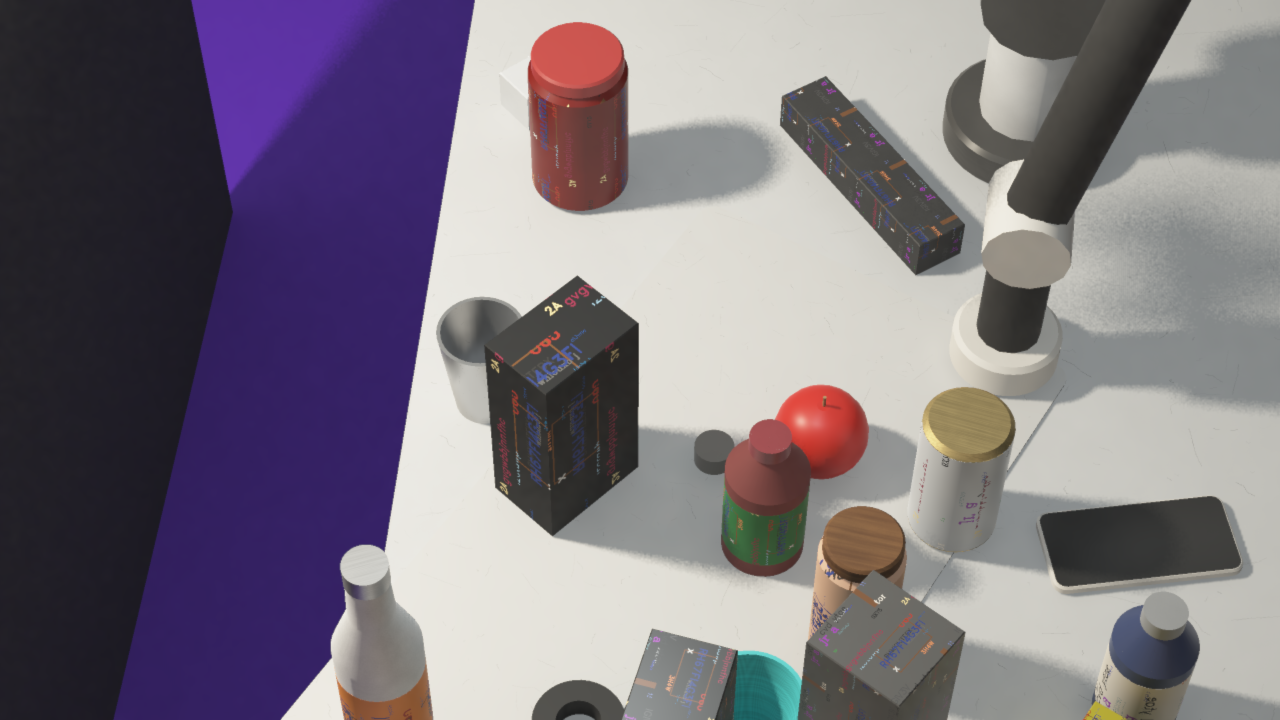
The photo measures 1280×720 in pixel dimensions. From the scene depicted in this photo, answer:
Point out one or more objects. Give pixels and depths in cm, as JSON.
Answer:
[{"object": "can", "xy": [960, 468], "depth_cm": 167.0}, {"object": "bottle", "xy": [378, 646], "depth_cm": 151.3}]

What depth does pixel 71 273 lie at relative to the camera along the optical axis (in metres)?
2.169

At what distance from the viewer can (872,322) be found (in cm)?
189.2

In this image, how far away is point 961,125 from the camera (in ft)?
6.496

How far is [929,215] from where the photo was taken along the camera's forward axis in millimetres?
1916

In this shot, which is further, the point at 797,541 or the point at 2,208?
the point at 2,208

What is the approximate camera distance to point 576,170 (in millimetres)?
1920

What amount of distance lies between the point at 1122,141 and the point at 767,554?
0.543m

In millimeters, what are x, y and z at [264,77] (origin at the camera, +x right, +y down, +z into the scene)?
(-469, -353, 2977)

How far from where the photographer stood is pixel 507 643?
1707 millimetres

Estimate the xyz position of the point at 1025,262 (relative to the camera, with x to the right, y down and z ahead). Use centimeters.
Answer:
(28.0, -7.1, 172.8)

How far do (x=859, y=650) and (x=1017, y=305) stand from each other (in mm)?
402

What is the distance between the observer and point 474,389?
178.8 cm

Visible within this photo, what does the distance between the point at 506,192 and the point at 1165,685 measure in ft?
2.291

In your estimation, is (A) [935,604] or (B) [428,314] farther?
(B) [428,314]

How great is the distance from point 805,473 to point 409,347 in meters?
1.102

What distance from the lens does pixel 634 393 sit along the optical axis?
1725 millimetres

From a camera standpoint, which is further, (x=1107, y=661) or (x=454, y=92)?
(x=454, y=92)
